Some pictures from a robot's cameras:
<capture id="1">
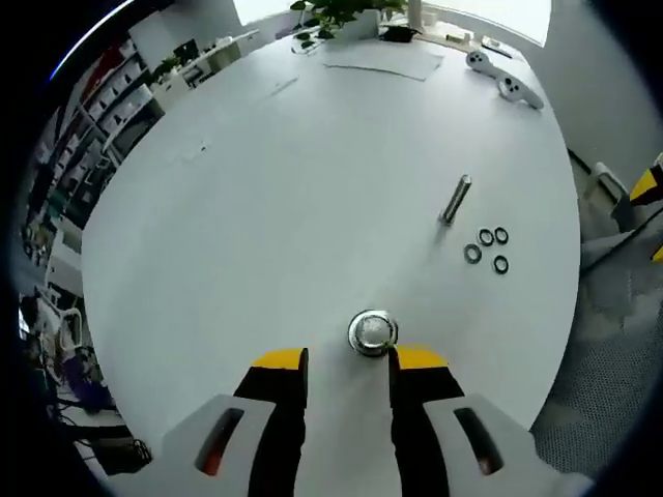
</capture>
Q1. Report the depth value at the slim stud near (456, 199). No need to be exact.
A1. ~6 inches

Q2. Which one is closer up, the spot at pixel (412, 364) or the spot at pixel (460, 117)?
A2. The spot at pixel (412, 364)

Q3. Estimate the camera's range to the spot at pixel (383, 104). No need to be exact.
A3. ~11 inches

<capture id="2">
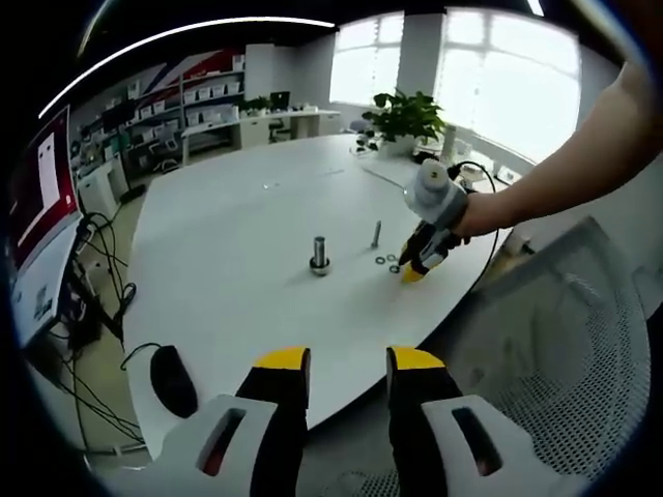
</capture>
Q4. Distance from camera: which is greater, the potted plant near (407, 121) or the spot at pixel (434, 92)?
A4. The spot at pixel (434, 92)

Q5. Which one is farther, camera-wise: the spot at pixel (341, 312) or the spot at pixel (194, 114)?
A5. The spot at pixel (194, 114)

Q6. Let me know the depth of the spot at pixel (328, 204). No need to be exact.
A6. ~22 inches

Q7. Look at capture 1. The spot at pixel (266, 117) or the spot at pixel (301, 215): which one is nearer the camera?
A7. The spot at pixel (301, 215)

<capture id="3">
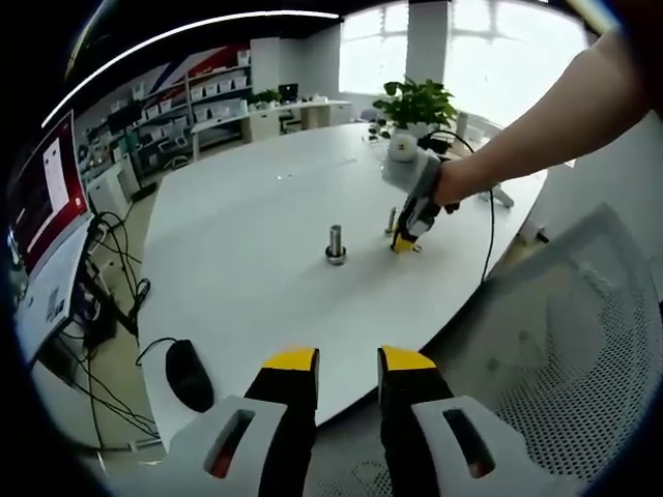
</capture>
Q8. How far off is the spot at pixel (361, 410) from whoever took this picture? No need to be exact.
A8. ~8 inches

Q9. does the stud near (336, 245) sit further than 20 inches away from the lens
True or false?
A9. False

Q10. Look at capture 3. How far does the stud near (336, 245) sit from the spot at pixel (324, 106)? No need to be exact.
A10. ~130 inches

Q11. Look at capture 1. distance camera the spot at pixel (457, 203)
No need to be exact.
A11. ~6 inches

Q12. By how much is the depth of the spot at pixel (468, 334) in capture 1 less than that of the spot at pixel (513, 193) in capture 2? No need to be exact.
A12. 3 inches

